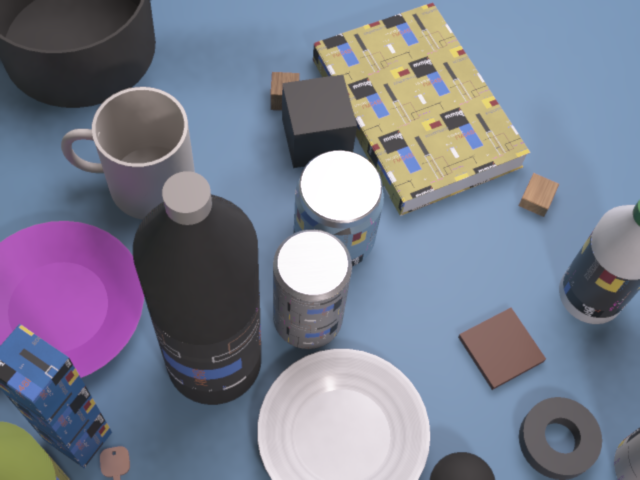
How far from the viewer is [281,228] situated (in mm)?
927

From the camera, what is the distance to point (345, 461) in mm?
821

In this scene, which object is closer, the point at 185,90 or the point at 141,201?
the point at 141,201

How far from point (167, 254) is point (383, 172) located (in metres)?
0.370

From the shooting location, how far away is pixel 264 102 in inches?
39.13

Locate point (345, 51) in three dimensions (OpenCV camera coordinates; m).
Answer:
(0.027, -0.201, 0.993)

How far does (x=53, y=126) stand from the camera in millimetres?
968

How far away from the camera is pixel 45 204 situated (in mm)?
927

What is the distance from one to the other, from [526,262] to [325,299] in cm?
25.4

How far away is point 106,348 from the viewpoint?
0.846 metres

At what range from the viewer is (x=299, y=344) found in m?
0.858

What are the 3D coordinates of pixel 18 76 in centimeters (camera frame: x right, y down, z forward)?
(-30.8, -16.7, 95.4)

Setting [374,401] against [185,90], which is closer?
[374,401]

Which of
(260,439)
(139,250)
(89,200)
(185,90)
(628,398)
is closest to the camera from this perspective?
(139,250)

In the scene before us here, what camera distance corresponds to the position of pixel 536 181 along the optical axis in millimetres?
944

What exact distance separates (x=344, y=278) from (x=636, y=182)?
378mm

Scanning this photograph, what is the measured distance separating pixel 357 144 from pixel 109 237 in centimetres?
27.3

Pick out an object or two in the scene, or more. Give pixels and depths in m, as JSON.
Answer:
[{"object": "key", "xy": [115, 462], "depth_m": 0.813}, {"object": "box", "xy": [51, 396], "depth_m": 0.660}]
